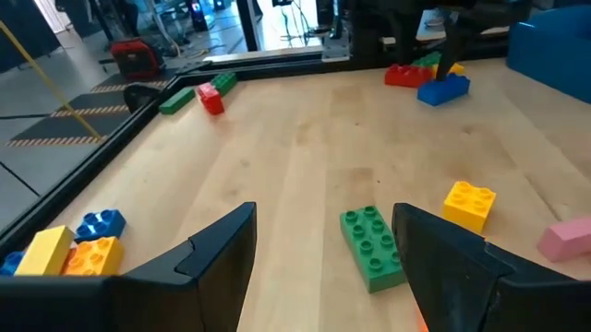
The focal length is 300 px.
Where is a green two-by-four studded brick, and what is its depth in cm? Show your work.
Position in the image: (371, 248)
Edges: (357, 209), (391, 287)
Span in pixels = √((391 − 357)² + (287 − 209)²) = 85 px
True span ≈ 6.5 cm
Depth = focal length × true span ÷ span in pixels = 300 × 6.5 ÷ 85 = 22.9 cm
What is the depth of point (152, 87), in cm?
53.3
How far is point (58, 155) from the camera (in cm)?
227.8
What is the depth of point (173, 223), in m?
0.299
